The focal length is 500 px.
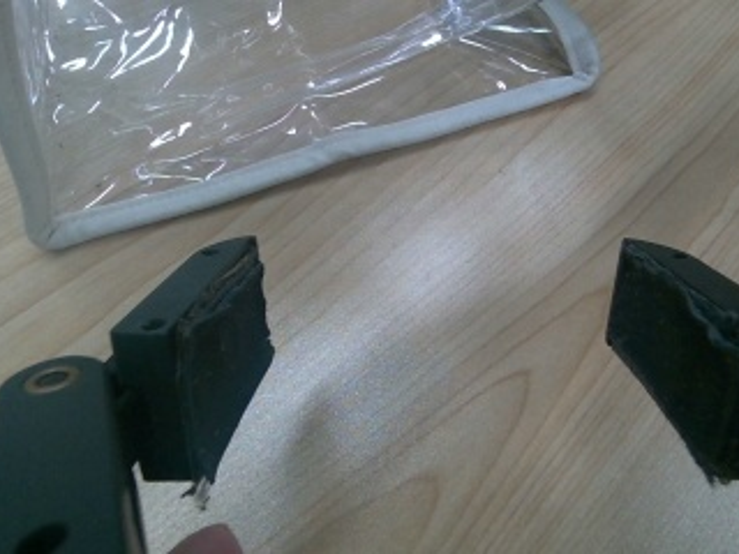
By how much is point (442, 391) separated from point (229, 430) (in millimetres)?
69

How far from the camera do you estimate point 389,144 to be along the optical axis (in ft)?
0.578

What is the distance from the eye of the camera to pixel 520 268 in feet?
0.517

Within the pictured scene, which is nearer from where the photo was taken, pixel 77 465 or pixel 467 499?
pixel 77 465

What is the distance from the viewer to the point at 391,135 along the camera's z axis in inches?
6.94

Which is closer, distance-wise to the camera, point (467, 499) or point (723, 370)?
point (723, 370)

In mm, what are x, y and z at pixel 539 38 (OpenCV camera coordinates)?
(71, -100, 204)

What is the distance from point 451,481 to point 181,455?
0.078 metres

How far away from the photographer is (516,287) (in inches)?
6.10

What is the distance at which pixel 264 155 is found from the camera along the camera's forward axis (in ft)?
0.588

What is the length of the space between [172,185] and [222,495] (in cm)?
10.0

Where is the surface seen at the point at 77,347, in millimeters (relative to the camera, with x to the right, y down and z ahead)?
(-84, 20, 150)

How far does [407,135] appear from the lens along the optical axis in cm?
17.7

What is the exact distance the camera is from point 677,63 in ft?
0.650

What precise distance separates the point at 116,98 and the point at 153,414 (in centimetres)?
15.7

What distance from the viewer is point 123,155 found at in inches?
7.06

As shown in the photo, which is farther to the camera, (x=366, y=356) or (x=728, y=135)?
(x=728, y=135)

